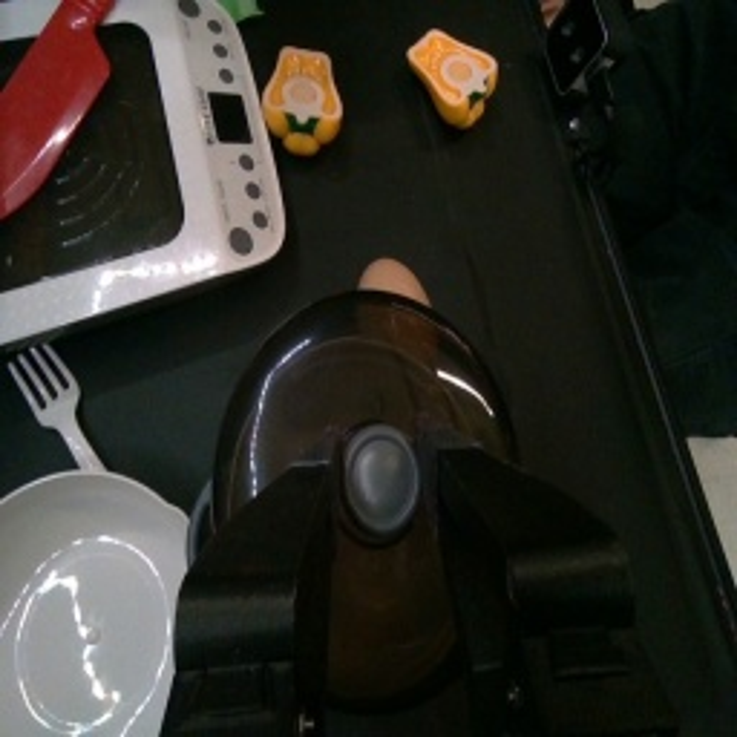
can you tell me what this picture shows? a gripper's view of a dark table with toy kitchen items, including a see-through lid with a knob, a white toy cooktop with a knife on it, a fork, a pale round pan or dish, and two yellow pepper halves.
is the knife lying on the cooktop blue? no, it's red
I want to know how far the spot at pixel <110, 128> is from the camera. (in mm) 247 millimeters
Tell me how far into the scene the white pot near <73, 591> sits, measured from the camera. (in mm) 211 millimeters
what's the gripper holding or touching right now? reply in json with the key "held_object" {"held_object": "dark see-through pot lid with a grey knob"}
